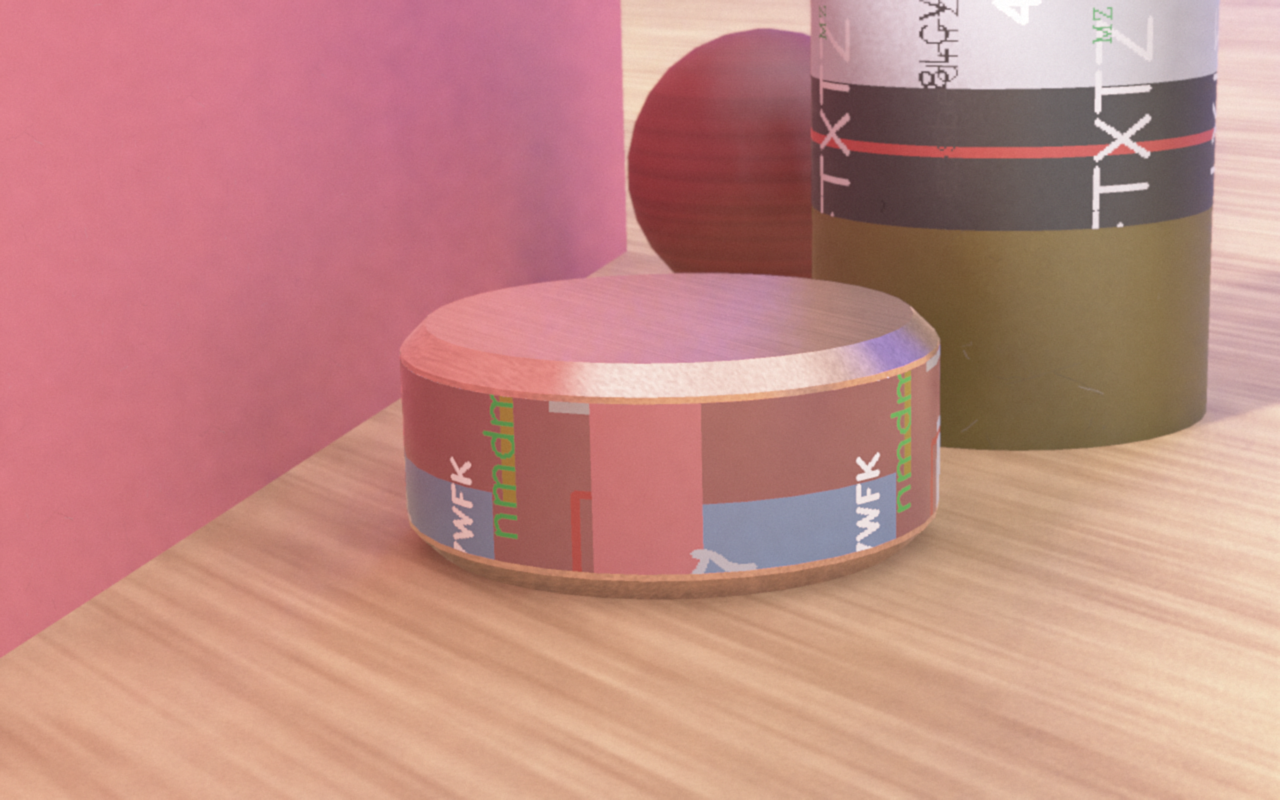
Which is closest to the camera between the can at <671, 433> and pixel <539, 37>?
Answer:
can at <671, 433>
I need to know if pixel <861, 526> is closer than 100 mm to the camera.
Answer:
No.
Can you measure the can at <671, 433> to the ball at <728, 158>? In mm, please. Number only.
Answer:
210
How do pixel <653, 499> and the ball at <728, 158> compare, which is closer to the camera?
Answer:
pixel <653, 499>
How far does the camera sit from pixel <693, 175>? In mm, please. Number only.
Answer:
532
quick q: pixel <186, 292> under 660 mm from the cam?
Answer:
Yes.
